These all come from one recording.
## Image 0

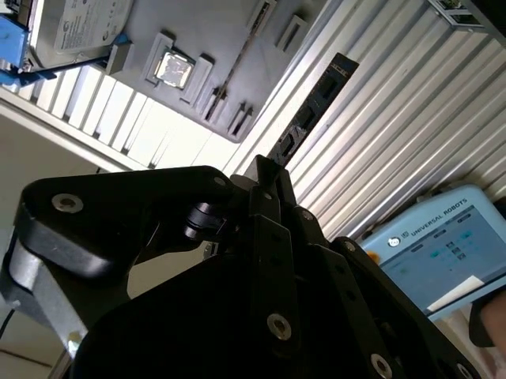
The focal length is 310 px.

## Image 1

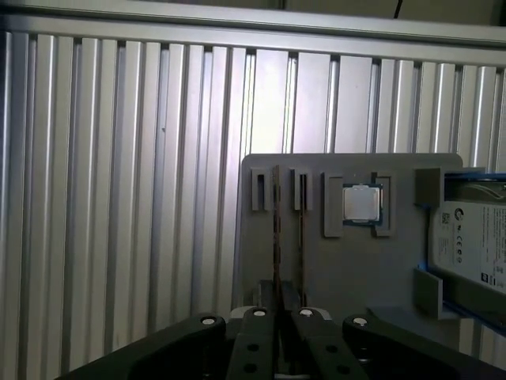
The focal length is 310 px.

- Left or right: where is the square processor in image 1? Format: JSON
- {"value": "right"}
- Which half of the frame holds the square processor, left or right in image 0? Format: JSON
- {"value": "left"}
